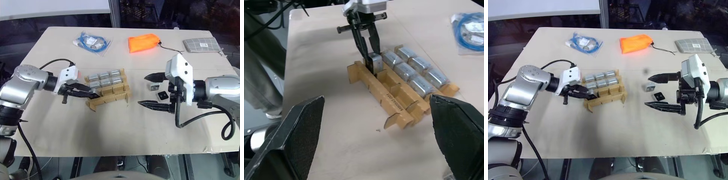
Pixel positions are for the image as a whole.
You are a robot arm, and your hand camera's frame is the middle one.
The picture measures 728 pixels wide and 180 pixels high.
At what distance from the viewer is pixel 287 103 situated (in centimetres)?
32.2

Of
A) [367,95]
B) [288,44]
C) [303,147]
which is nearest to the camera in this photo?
[303,147]

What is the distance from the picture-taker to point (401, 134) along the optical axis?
10.80 inches

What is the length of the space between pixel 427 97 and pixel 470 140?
230 mm

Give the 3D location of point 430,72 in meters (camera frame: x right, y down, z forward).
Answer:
(0.144, -0.037, 0.311)

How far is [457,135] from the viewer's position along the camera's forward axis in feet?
0.226

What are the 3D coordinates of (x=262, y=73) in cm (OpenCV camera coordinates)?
(-52.1, -8.5, 76.1)

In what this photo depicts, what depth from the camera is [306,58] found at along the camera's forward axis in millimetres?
413

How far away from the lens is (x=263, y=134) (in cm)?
36.6

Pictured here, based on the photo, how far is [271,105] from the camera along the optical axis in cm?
89.8

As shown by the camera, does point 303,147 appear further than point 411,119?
No

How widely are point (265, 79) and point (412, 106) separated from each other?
2.656 ft

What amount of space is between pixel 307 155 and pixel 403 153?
222mm

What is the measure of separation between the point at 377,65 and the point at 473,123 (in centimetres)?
26.1

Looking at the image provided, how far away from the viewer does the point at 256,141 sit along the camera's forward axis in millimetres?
357

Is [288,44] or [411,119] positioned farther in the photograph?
[288,44]

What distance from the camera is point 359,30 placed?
0.980ft
